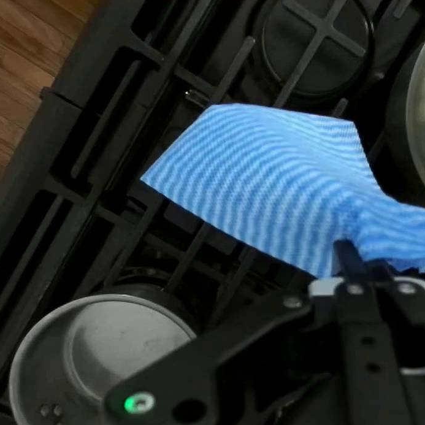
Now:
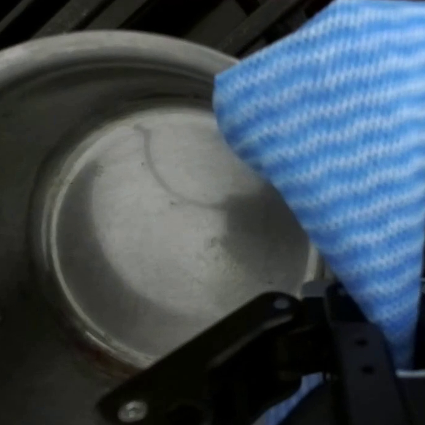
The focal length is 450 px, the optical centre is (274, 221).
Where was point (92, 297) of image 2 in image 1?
[105, 393]
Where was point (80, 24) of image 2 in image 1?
[58, 276]
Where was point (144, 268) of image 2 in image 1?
[124, 371]
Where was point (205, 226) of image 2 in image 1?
[141, 337]
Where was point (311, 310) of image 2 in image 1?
on the gripper
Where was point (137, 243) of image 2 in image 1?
[117, 361]
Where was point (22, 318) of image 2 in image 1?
[78, 414]
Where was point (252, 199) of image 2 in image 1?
[160, 322]
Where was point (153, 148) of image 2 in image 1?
[108, 318]
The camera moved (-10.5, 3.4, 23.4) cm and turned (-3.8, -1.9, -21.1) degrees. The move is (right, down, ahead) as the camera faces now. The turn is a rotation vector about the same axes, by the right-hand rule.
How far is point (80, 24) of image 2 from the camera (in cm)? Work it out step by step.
Match in image 1: (58, 276)
Lens distortion: small
Without the rotation = (58, 276) rotated by (3.8, 1.9, 21.1) degrees = (76, 169)
Parallax in y = 169 − 24 = 145 px
Pixels from centre = 169 − 221 = -52 px
Depth = (focal length × move down − pixels from centre × move ahead) / parallax = (450 × 3.4 − (-52) × 23.4) / 145 = (1530 − (-1216.8)) / 145 = 2746.8 / 145 = 18.9 cm
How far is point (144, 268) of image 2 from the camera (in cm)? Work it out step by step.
Match in image 1: (124, 371)
Lens distortion: small
Without the rotation = (124, 371) rotated by (3.8, 1.9, 21.1) degrees = (105, 278)
Parallax in x = 105 − 144 = -39 px
Pixels from centre = 105 − 274 = -169 px
Depth = (focal length × move right − pixels from centre × move ahead) / parallax = (450 × (-10.5) − (-169) × 23.4) / (-39) = (-4725 − (-3954.6)) / (-39) = -770.4 / (-39) = 19.8 cm
